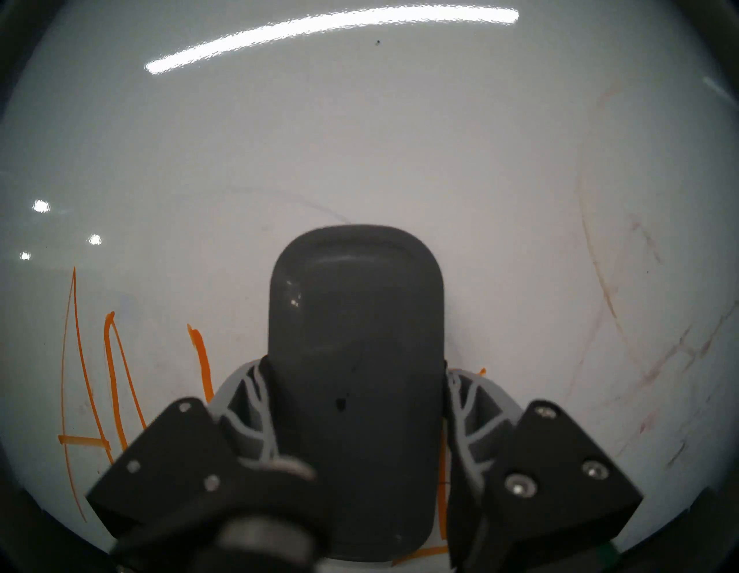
Q: How far do you reckon point (209, 276) is from the dark grey eraser @ (356, 305) (cm)? Leave out the unit.
A: 6.3
Q: Depth to the dark grey eraser @ (356, 305), please. (Unit: cm) Leave out the unit.
A: 9.2
Q: Point (416, 311) and point (566, 427): distance (cm)? Leave out the unit.
A: 5.2
Q: Who's closer to the camera, point (164, 75) or point (481, 410)?
A: point (481, 410)
Q: Let me know the depth of point (416, 311). (Unit: cm) Leave out the unit.
A: 9.0
Q: For this image, is point (378, 68) less than 8 centimeters away from the camera?
A: No.
Q: Point (164, 75) from point (481, 410), distance (cm)? Leave out the unit.
A: 19.9
